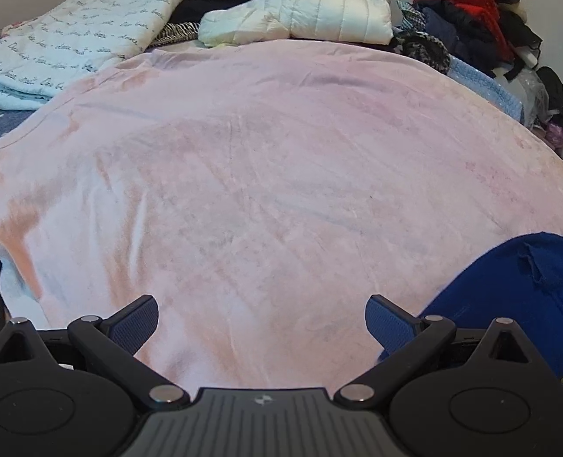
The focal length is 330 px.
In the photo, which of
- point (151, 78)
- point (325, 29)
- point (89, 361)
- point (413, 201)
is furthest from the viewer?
point (325, 29)

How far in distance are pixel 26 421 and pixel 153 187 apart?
0.257 metres

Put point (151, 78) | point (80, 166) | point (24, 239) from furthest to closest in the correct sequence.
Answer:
1. point (151, 78)
2. point (80, 166)
3. point (24, 239)

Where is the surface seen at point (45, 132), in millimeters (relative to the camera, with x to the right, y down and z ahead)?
(-307, -125, 330)

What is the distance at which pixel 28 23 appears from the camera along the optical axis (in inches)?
21.15

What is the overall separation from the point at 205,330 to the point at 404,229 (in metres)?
0.210

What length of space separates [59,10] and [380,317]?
105.5cm

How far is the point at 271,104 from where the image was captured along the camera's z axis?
1.348 feet

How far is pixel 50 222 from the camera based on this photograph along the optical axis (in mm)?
231

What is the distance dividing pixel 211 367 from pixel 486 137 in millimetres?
588

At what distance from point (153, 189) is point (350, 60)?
502mm

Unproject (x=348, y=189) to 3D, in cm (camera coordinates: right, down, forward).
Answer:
(6.9, -4.0, 33.0)

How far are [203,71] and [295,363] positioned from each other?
0.445 m

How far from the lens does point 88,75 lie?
0.407 meters

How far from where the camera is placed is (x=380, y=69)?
1.898 feet

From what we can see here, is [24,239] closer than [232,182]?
Yes

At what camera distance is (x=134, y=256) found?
231mm

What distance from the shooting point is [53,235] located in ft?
0.734

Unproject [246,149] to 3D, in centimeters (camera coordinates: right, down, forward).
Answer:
(-3.7, -8.4, 33.7)

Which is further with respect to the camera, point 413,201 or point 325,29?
point 325,29

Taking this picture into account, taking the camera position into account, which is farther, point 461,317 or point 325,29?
point 325,29

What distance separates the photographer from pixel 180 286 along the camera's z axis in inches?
8.96

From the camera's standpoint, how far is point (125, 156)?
0.936ft
